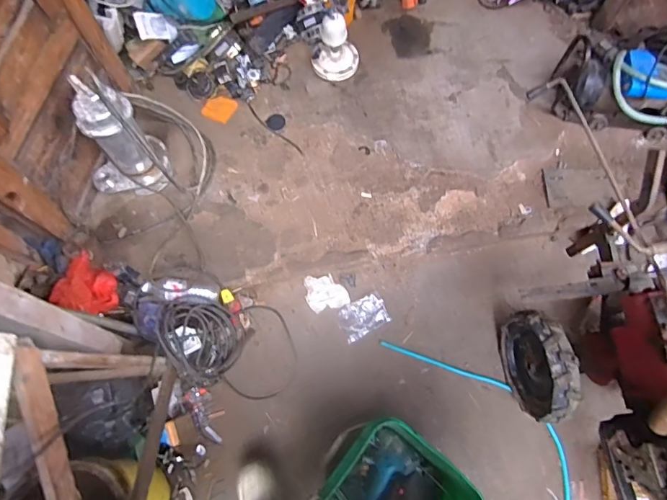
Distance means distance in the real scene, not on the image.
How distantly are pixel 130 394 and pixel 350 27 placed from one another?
5.023 feet

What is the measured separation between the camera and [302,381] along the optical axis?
130.7 cm

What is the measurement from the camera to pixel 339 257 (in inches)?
54.08

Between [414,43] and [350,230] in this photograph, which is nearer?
[350,230]

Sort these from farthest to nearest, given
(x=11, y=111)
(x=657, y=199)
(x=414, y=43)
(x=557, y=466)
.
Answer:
(x=414, y=43), (x=657, y=199), (x=557, y=466), (x=11, y=111)

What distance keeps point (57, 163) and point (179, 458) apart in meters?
0.930

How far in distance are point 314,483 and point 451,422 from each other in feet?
1.440

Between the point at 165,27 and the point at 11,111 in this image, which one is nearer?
the point at 11,111

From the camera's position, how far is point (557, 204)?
4.644 ft

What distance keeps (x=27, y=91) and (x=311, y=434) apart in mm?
1205

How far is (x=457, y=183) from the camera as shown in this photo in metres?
1.456

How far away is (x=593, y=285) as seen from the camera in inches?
40.60

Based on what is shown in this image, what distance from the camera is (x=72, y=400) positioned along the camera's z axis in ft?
3.262

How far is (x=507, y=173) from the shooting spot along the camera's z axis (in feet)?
4.816

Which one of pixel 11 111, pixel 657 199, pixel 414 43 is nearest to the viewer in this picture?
pixel 11 111

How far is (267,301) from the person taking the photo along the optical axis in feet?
4.529

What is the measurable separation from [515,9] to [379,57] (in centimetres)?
62.7

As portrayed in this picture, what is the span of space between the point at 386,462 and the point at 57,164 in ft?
4.107

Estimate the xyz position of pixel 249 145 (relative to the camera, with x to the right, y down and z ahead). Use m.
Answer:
(-0.298, -0.372, 1.495)

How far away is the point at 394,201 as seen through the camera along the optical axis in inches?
56.66

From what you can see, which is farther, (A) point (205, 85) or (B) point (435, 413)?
(A) point (205, 85)

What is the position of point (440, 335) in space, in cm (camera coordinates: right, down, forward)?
(34.4, 27.3, 134.1)

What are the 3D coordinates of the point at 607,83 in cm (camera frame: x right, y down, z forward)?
(89.9, -54.8, 137.3)
